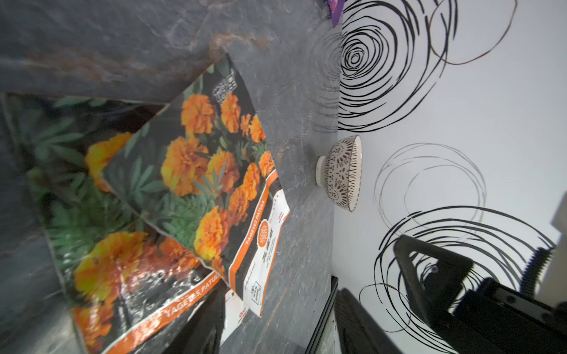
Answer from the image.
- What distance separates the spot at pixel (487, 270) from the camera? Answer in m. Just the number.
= 0.406
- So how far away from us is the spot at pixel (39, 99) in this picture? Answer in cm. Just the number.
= 6.9
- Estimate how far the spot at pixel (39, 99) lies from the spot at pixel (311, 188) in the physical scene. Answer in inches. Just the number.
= 11.3
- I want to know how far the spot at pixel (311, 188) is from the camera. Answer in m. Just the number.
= 0.323
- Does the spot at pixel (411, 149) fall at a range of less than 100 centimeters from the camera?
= Yep
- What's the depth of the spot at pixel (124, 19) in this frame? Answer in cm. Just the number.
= 9.0
